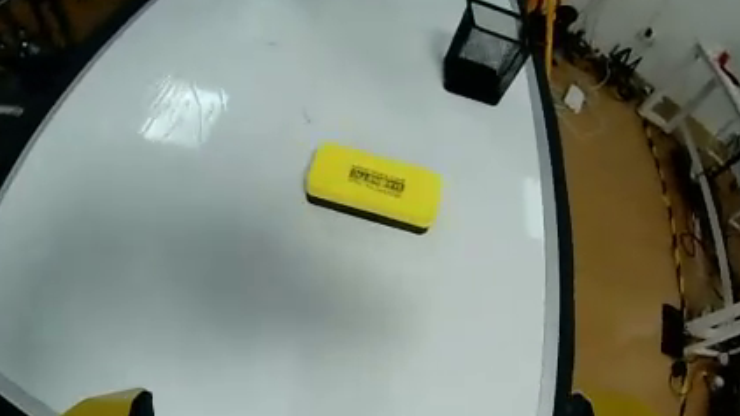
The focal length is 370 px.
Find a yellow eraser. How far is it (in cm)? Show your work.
Location: (393, 193)
Endpoints: (310, 170), (437, 205)
Size in the image = sqrt((437 - 310)^2 + (205 - 170)^2) = 132 px
Real size: about 10.7 cm
Distance from the camera = focal length * real size / size in the image = 370 * 10.7 / 132 = 30.0 cm
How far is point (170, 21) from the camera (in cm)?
39.1
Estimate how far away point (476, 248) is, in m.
0.319
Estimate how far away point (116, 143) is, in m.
0.302
